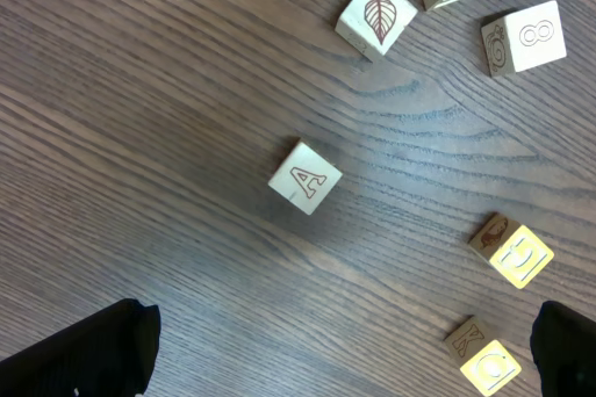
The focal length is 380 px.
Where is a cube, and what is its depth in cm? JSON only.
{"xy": [304, 178], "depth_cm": 20.7}
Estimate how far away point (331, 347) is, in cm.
26.0
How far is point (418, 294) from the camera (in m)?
0.256
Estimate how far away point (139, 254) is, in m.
0.240
